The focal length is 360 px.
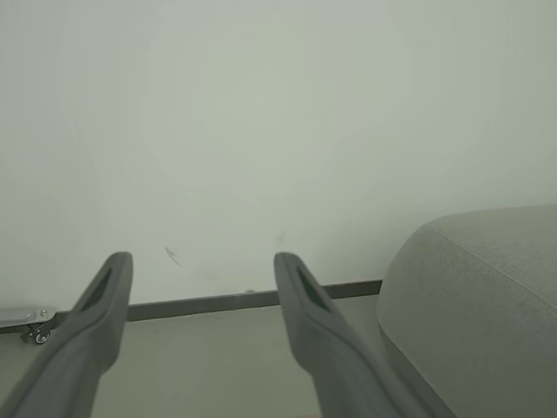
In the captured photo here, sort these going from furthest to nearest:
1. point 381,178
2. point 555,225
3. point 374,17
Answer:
point 381,178
point 374,17
point 555,225

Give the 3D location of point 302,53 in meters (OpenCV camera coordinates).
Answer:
(0.045, -0.309, 0.752)

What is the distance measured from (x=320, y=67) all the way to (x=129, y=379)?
0.764 m

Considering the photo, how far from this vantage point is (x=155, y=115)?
70.2 cm

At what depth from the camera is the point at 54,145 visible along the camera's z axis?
65.6 cm

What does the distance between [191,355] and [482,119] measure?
2.907 feet

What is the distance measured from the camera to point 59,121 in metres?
0.645

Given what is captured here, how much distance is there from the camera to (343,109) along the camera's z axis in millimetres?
828

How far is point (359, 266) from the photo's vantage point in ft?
3.382

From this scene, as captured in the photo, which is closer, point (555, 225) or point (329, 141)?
point (555, 225)

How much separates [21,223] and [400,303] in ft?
2.615

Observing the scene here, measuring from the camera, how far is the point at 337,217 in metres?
0.939

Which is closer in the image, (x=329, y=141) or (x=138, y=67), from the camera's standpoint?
(x=138, y=67)

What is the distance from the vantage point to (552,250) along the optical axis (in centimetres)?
56.8

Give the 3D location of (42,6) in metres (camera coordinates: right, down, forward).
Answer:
(-0.410, -0.361, 0.577)

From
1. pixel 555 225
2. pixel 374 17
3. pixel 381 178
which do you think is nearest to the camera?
pixel 555 225

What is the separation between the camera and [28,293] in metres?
0.741

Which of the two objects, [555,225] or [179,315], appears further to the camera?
[179,315]

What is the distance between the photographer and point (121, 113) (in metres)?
0.680

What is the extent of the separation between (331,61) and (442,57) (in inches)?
9.92

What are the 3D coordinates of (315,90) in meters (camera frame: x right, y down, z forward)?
(0.074, -0.245, 0.790)

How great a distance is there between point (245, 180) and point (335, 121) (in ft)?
0.762

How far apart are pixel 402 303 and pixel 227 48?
1.931ft
